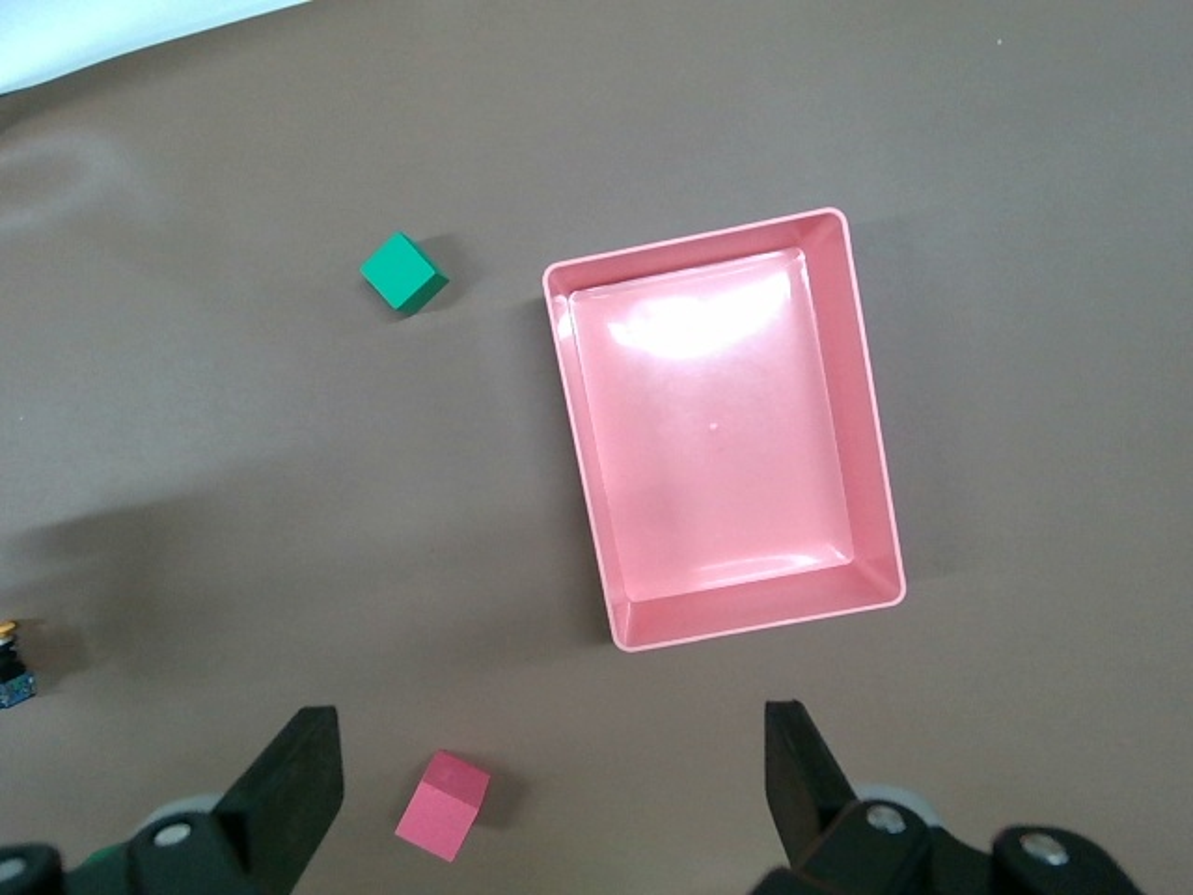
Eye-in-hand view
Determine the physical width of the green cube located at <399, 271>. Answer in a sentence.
The green cube located at <399, 271> has a width of 5.9 cm.

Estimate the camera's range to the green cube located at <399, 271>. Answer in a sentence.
The estimated depth of the green cube located at <399, 271> from the camera is 61.9 cm.

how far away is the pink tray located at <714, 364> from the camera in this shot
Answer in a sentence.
The distance between the lens and the pink tray located at <714, 364> is 66.3 cm.

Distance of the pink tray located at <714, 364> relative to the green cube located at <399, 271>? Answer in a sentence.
Taking depth into account, the green cube located at <399, 271> and the pink tray located at <714, 364> are 29.1 cm apart.

